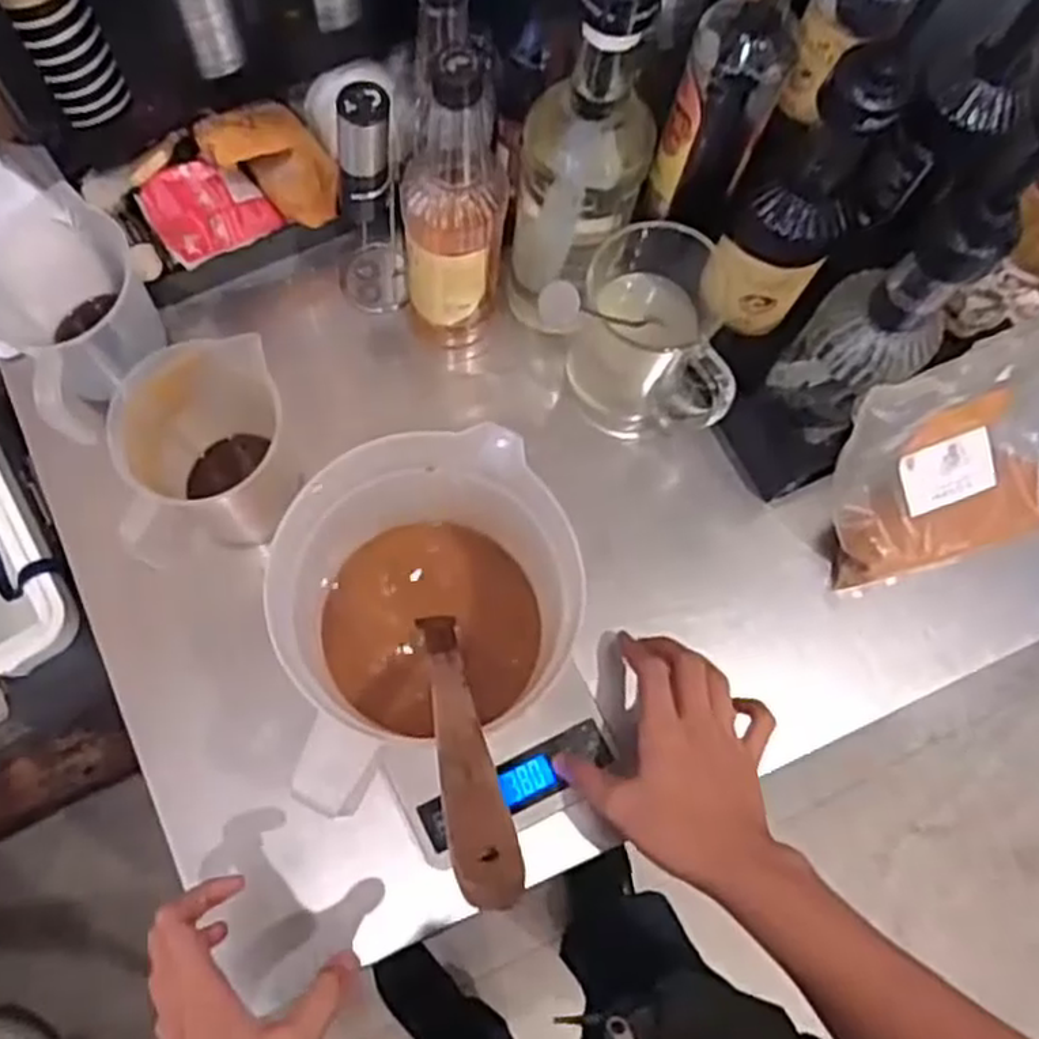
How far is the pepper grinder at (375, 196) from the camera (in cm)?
68.2
